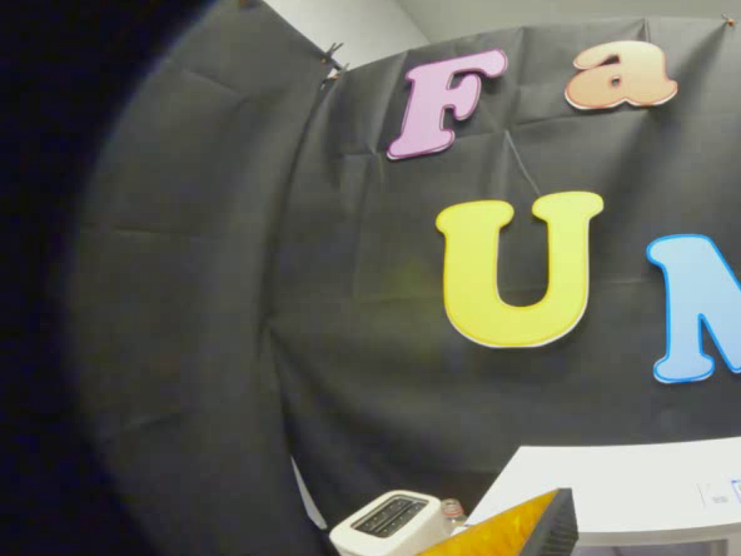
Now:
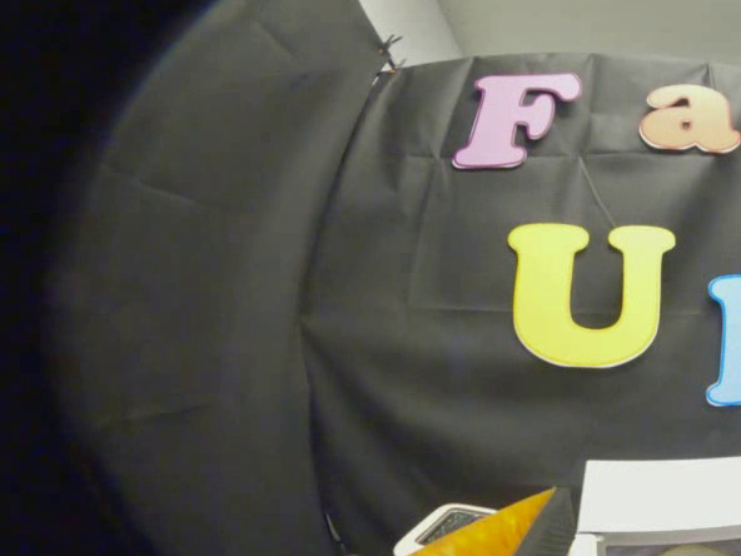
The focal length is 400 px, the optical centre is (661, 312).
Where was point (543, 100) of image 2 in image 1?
[470, 80]
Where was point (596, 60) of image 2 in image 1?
[525, 33]
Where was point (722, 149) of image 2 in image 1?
[656, 101]
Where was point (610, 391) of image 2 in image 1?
[549, 371]
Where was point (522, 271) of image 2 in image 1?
[450, 253]
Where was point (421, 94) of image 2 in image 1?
[359, 94]
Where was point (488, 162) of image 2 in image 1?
[419, 149]
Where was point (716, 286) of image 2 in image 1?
[655, 249]
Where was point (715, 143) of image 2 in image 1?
[647, 96]
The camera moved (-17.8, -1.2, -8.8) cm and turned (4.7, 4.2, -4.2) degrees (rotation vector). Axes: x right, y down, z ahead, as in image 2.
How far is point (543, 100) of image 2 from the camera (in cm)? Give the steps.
Same point in image 1: (470, 80)
Lens distortion: too large to triangulate
Depth by eye ≈ 86.6 cm
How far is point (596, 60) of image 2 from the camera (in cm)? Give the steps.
Same point in image 1: (525, 33)
Lens distortion: too large to triangulate
Depth by eye ≈ 90.5 cm
